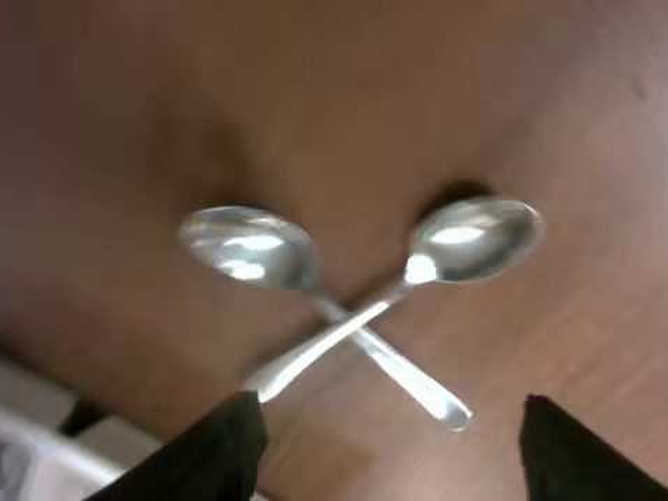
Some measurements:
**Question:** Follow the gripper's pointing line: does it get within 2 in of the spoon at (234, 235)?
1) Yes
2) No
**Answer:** 2

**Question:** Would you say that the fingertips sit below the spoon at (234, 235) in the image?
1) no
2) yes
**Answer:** 2

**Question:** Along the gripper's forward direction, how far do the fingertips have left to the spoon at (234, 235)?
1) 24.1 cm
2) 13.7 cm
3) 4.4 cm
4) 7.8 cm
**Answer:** 2

